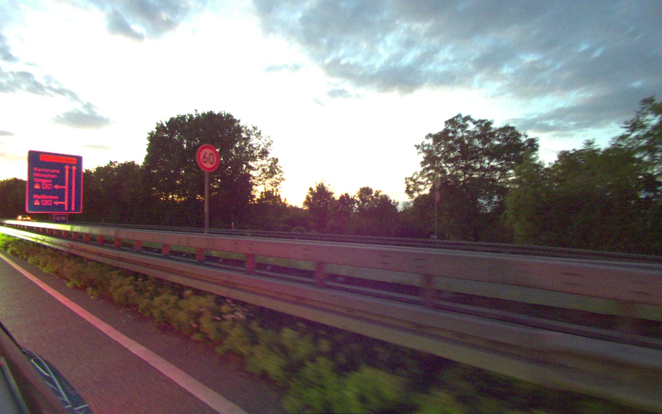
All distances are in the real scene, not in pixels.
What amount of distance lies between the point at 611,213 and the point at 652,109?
4.39 metres

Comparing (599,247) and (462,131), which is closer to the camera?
(599,247)

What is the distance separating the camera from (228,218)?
32.7 m

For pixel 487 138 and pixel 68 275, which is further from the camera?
pixel 487 138

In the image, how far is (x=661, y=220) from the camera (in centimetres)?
1337

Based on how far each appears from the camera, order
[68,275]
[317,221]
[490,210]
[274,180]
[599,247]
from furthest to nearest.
[317,221] > [274,180] > [490,210] > [599,247] > [68,275]

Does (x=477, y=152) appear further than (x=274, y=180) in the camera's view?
No

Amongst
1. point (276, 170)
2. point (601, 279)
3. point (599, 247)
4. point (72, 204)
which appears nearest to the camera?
point (601, 279)

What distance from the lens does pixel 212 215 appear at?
33178 mm

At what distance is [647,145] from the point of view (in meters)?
13.6

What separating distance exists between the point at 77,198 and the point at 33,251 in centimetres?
991

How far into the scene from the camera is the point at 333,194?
129ft

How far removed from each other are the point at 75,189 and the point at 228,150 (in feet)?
53.7

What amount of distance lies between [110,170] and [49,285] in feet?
168

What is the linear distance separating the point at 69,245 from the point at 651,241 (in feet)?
65.8

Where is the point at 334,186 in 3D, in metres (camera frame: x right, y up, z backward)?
(0.98, 2.27, -40.51)

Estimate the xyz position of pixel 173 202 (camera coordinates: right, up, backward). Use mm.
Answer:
(-16815, 346, -37940)

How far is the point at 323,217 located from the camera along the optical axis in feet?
127

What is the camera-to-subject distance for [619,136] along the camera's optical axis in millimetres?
15251

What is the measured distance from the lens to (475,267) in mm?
11735

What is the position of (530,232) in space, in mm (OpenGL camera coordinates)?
(9652, -1216, -16215)

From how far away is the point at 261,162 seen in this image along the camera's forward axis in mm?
34331

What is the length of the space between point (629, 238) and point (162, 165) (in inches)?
1415
